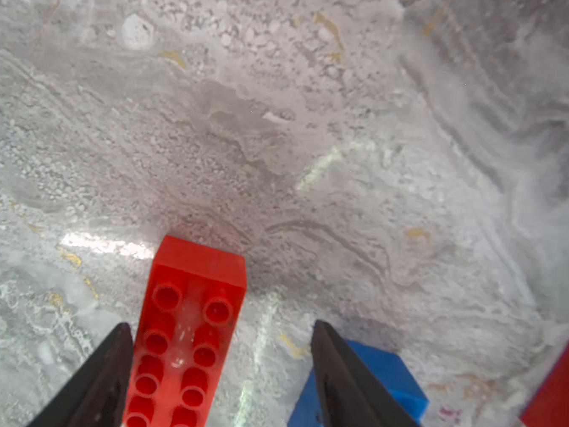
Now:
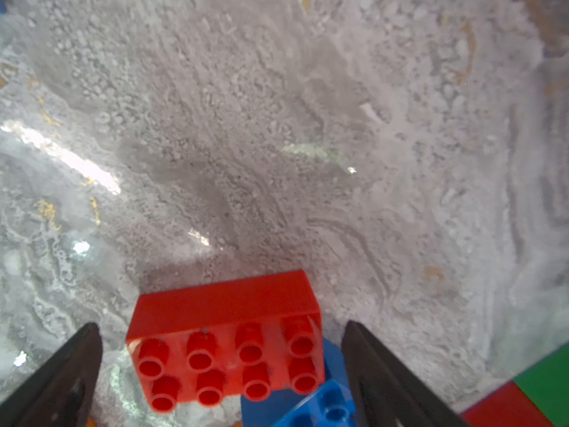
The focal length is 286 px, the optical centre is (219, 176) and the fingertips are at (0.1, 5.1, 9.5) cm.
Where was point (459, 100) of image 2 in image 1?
[347, 74]
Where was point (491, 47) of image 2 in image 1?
[350, 21]
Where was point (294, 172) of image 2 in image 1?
[234, 193]
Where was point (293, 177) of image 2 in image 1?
[235, 197]
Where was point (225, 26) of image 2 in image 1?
[129, 106]
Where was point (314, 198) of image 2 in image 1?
[263, 208]
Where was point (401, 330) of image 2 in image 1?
[416, 304]
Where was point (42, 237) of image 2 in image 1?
[59, 323]
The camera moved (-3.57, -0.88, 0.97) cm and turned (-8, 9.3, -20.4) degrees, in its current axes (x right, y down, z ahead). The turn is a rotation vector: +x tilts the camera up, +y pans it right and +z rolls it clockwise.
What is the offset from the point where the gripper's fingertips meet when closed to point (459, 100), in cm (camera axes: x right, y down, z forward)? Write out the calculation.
In image 1: (347, 74)
Lens distortion: small
Without the rotation = (347, 74) rotated by (8, -9.3, 20.4) degrees = (333, 79)
Parallax in x = 333 - 459 = -126 px
Pixels from centre = 333 - 219 = 114 px
Depth = (focal length * move right - pixels from centre * move ahead) / parallax = (286 * (-3.57) - 114 * 0.97) / (-126) = (-1021.02 - 110.58) / (-126) = -1131.6 / (-126) = 9.0 cm
Right of the camera ≈ 7.6 cm
Down from the camera ≈ -2.2 cm
From the fingertips = (right, down, depth) - fingertips = (7.6, -2.2, 9.0) - (0.1, 5.1, 9.5) = (7.5, -7.3, -0.5) cm
Would closing now pinch that exact spot? no
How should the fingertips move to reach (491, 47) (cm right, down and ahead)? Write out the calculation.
In image 1: (350, 21)
Lens distortion: small
Without the rotation = (350, 21) rotated by (8, -9.3, 20.4) degrees = (357, 29)
Parallax in x = 357 - 491 = -134 px
Pixels from centre = 357 - 219 = 138 px
Depth = (focal length * move right - pixels from centre * move ahead) / parallax = (286 * (-3.57) - 138 * 0.97) / (-134) = (-1021.02 - 133.86) / (-134) = -1154.88 / (-134) = 8.6 cm
Right of the camera ≈ 8.2 cm
Down from the camera ≈ -3.6 cm
From the fingertips = (right, down, depth) - fingertips = (8.2, -3.6, 8.6) - (0.1, 5.1, 9.5) = (8.1, -8.7, -0.9) cm
Would closing now pinch that exact spot? no
